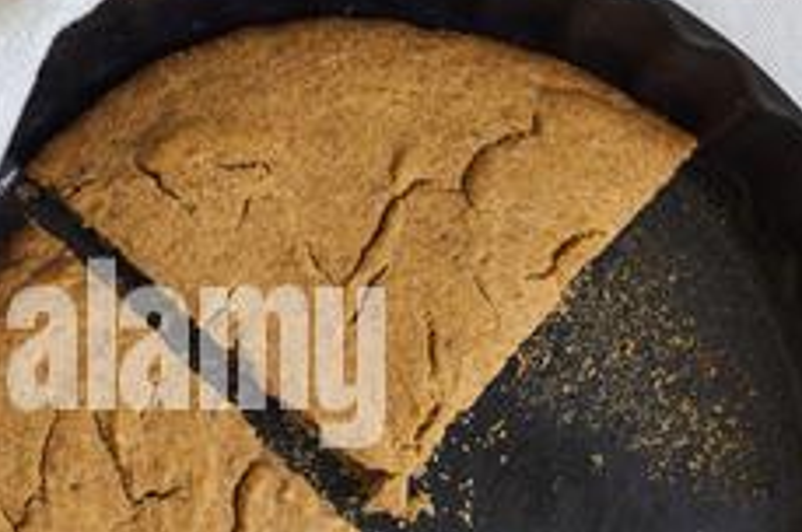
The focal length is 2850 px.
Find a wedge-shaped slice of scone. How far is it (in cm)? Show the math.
Pixel: (369, 197)
Edges: (40, 155), (628, 218)
Size in pixels = sqrt((628 - 40)^2 + (218 - 155)^2) = 591 px
True size ≈ 13.7 cm
Distance = focal length * true size / size in pixels = 2850 * 13.7 / 591 = 66.1 cm
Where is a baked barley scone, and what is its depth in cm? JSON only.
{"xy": [197, 218], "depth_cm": 65.8}
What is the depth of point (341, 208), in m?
0.657
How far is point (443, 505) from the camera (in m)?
0.675
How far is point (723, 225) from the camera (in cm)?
68.2
